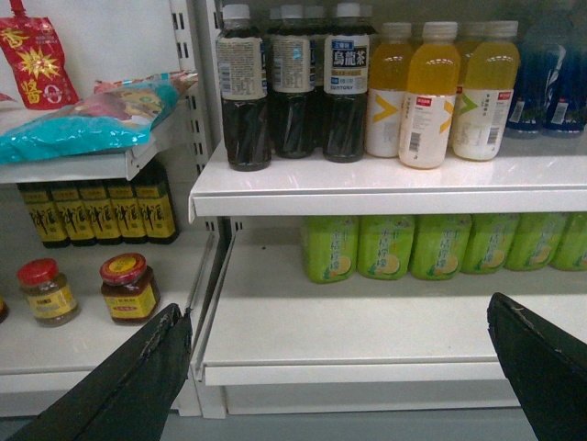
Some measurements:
the spot at pixel (523, 256) depth (from camera): 28 inches
the spot at pixel (222, 374) depth from viewpoint: 23 inches
farther from camera (the spot at pixel (134, 221) vs the spot at pixel (562, 100)): The spot at pixel (134, 221)
the spot at pixel (99, 132) vs the spot at pixel (535, 285) farther: The spot at pixel (535, 285)
